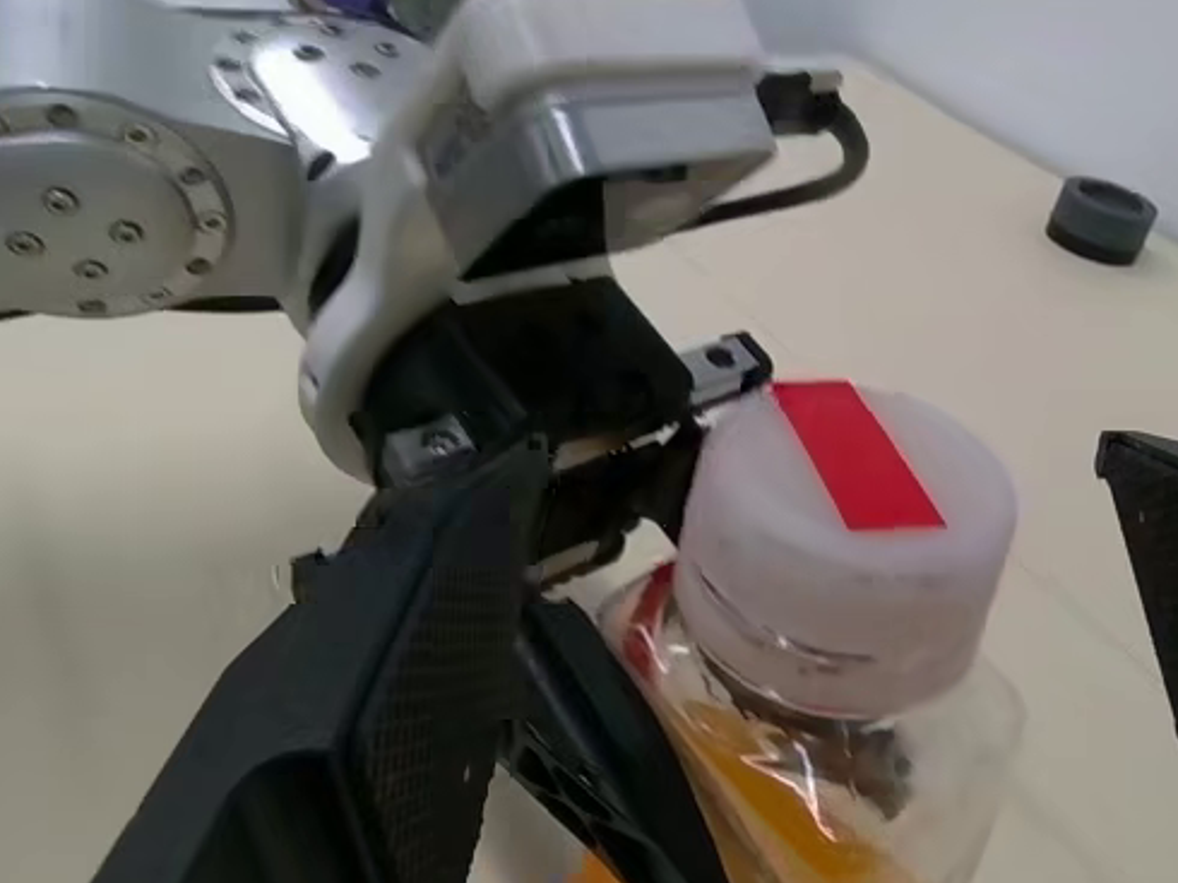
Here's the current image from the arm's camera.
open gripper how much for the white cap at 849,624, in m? approximately 0.036 m
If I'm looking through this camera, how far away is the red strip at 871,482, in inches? approximately 4.2 in
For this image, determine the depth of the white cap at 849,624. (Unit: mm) approximately 101 mm
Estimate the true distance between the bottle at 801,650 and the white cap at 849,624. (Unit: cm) approximately 0.7 cm
